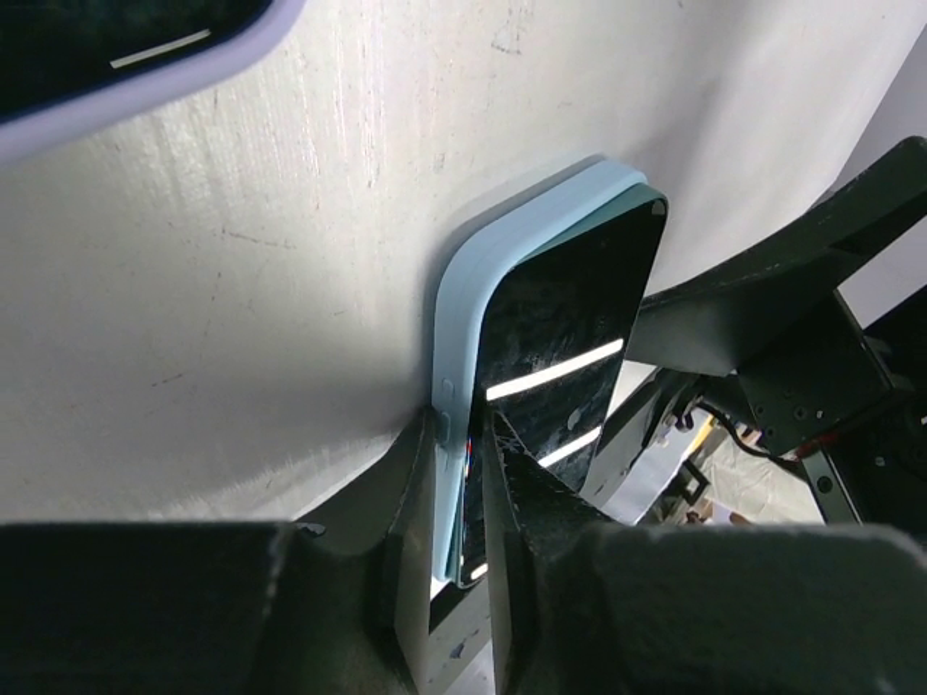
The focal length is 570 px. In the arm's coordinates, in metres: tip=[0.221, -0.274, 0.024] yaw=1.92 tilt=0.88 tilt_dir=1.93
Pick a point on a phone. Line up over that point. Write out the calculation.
Phone: at (102, 35)
Going straight down, the gripper lands at: (441, 408)
Gap right in the image ≈ -0.044 m
Gap up in the image ≈ 0.108 m
Image right, in the arm's axes = (cos(yaw), sin(yaw)) = (cos(1.92), sin(1.92)) = (-0.342, 0.940)
Image up, in the arm's axes = (-sin(yaw), cos(yaw)) = (-0.940, -0.342)
Move = gap right · image right + gap up · image up = -0.044 · (-0.342, 0.940) + 0.108 · (-0.940, -0.342) = (-0.086, -0.078) m
Target = tip + move = (0.221, -0.274) + (-0.086, -0.078) = (0.135, -0.352) m
Length of the move = √((-0.086)² + (-0.078)²) = 0.116 m
Lined up already (within 0.02 m)? 0.116 ≥ 0.02, so no
